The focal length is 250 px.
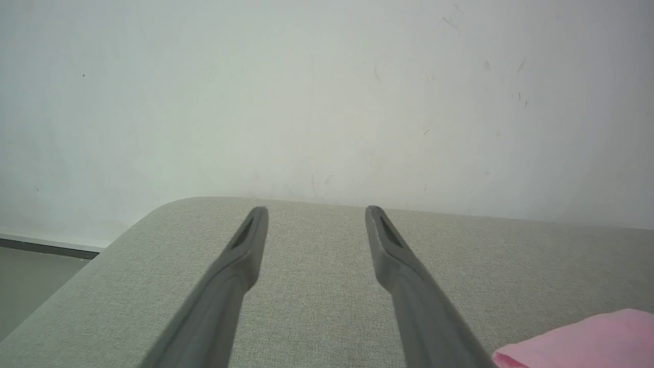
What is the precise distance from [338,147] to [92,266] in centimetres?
45.8

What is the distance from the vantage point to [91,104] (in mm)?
571

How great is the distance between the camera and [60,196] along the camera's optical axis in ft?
2.327

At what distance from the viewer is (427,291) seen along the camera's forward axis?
6.5cm

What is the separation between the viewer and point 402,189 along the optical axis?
0.597m

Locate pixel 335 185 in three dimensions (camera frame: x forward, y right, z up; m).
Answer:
(0.611, 0.026, -0.013)

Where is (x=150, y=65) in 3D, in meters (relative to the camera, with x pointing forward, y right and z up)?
(0.520, -0.366, 0.244)

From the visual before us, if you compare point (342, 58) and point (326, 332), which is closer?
point (326, 332)

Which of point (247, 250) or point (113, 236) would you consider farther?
point (113, 236)

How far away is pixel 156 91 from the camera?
546mm

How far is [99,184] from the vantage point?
2.220 feet

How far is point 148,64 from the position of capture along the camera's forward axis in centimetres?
52.1

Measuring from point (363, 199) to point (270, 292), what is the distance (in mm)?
378

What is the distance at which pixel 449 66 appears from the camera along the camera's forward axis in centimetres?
46.9

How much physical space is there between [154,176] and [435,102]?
0.694m

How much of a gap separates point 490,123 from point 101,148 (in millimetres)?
911
